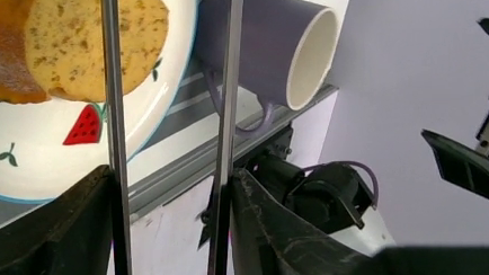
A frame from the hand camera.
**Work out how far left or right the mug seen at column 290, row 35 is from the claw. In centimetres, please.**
Right by 7.8 centimetres.

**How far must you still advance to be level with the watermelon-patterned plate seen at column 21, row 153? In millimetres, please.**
About 78 millimetres.

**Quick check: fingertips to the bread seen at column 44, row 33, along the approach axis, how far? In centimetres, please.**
About 9.7 centimetres.

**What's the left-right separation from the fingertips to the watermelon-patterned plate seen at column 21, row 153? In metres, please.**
Left by 0.098 metres.

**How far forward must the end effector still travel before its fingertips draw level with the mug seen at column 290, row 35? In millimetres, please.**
About 171 millimetres.

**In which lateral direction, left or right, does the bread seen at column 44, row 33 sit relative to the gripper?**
Left.

